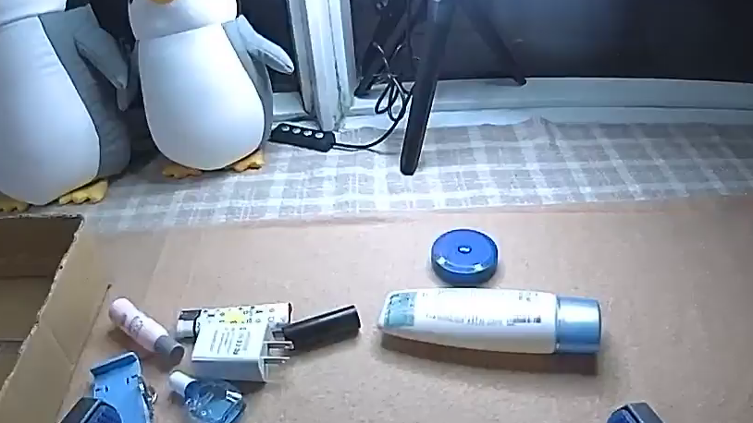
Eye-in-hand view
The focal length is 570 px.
To carry the white lotion bottle at x=462, y=317 over to the small blue bottle at x=216, y=404, should the arm head toward the left side of the frame?
Yes
Would a robot that believes the small blue bottle at x=216, y=404 is further left than the white lotion bottle at x=462, y=317 in this view be mistaken?
No
